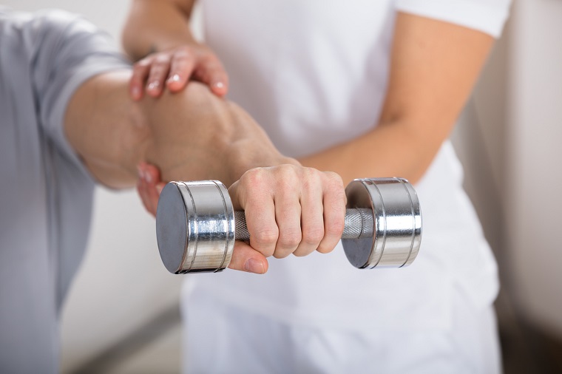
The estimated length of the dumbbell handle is 11.5cm.
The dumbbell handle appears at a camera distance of 86.5cm.
